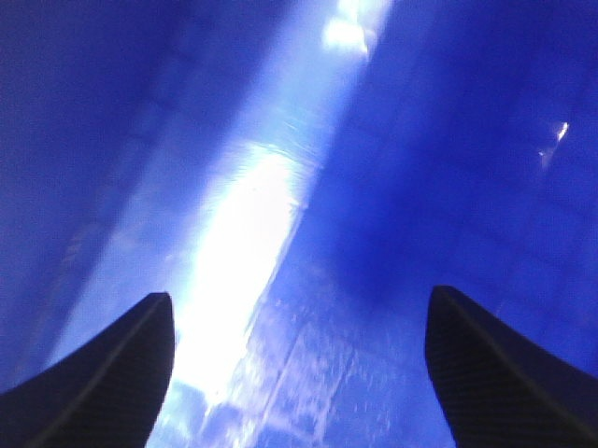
<question>What's the range from the camera to point column 235, row 333?</question>
<answer>29.2 cm</answer>
<question>Would you say point column 26, row 115 lies more than 40 cm from where the camera is? Reply YES or NO.</question>
<answer>NO</answer>
<question>Taking 19 cm as the threshold, is point column 217, row 235 beyond it from the camera? Reply YES or NO.</question>
<answer>YES</answer>
